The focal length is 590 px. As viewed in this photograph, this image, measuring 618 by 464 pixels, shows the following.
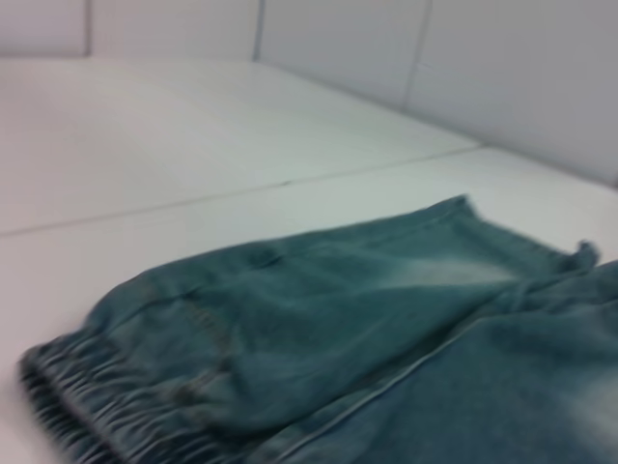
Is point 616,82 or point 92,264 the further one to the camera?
point 616,82

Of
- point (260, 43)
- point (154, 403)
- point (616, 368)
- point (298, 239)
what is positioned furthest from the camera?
point (260, 43)

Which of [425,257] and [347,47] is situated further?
[347,47]

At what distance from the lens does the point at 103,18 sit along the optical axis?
106.1 centimetres

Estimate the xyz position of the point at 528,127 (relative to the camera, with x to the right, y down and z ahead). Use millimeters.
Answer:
(373, -178, 981)

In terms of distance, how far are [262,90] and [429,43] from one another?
31.5cm

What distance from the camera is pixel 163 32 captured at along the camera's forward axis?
1.158 m

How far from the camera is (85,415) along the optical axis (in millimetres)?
294

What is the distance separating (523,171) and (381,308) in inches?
22.59

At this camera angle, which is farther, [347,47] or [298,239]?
[347,47]

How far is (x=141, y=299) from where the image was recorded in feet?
1.273

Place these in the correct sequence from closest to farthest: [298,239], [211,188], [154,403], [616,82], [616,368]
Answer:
[154,403] < [616,368] < [298,239] < [211,188] < [616,82]

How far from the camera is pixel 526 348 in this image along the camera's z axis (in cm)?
40.2

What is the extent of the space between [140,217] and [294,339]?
21.6cm

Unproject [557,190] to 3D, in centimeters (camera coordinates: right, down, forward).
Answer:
(35.5, -6.1, 82.8)

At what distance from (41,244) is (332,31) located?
90.7 cm

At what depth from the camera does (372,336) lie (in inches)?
15.25

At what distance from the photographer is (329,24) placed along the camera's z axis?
1.216 m

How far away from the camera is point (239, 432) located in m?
0.300

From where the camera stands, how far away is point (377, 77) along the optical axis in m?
1.164

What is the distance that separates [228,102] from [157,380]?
2.282 feet

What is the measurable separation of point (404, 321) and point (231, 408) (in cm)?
14.4

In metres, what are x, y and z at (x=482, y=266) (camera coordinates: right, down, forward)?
(0.170, 0.030, 0.560)
